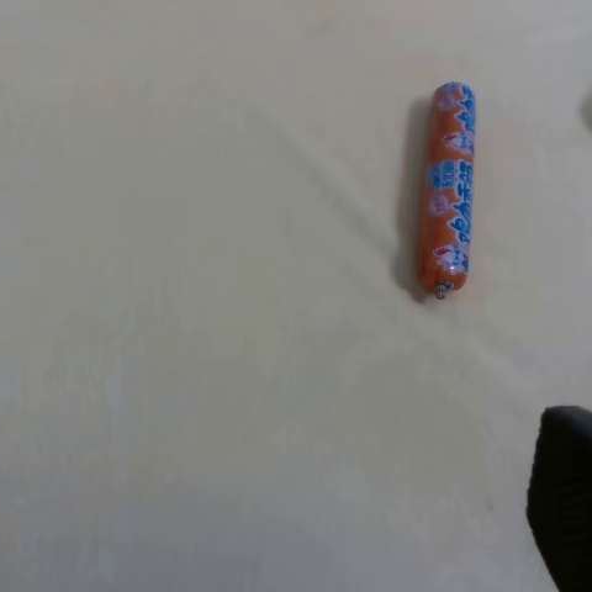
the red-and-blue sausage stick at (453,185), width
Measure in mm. 27 millimeters.
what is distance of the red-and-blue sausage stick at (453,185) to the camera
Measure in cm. 43.6 centimeters.
